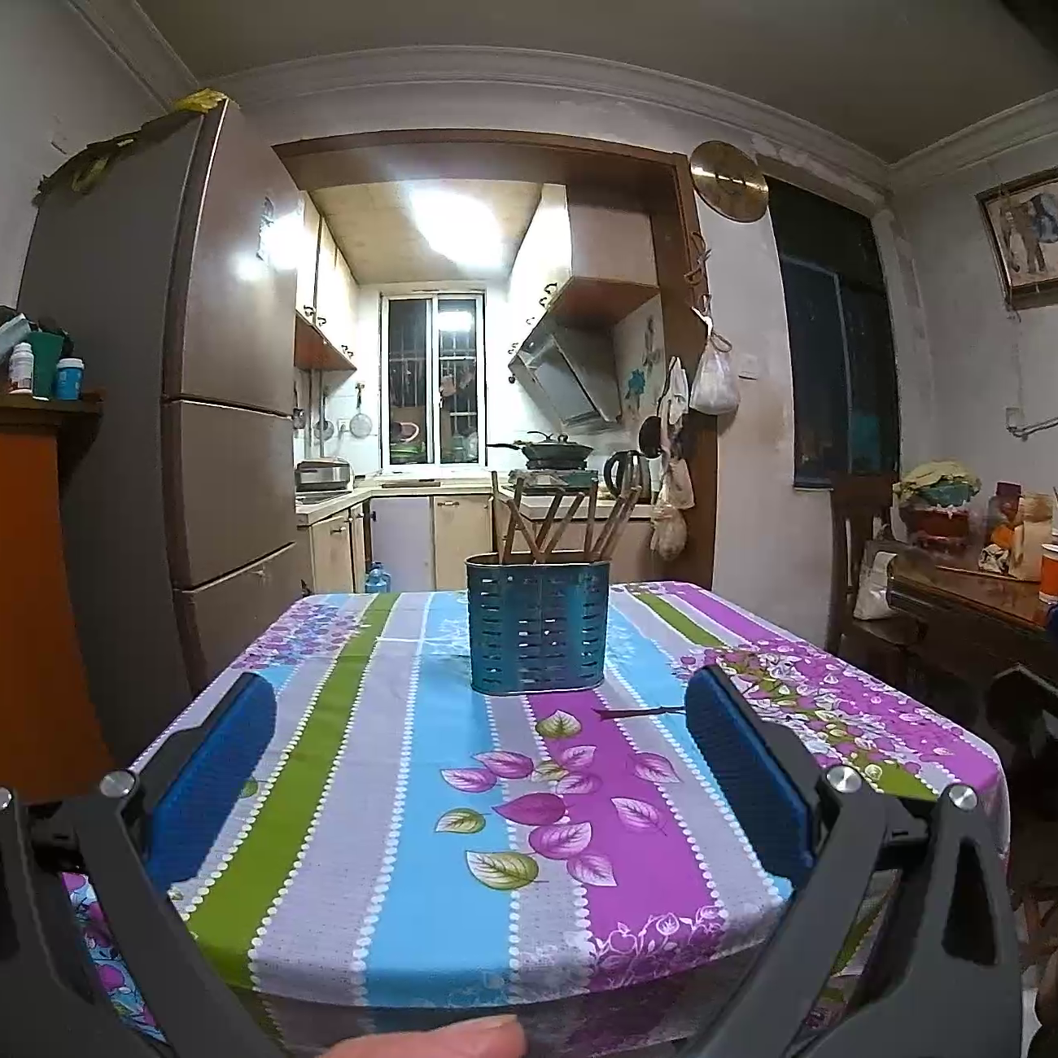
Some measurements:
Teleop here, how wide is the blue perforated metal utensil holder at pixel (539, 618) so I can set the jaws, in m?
~0.144 m
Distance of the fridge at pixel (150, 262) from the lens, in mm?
~707 mm
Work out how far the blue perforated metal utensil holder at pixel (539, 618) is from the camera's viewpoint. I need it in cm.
~49.7 cm
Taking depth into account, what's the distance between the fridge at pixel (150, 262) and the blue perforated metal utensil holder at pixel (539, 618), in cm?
~96.1 cm
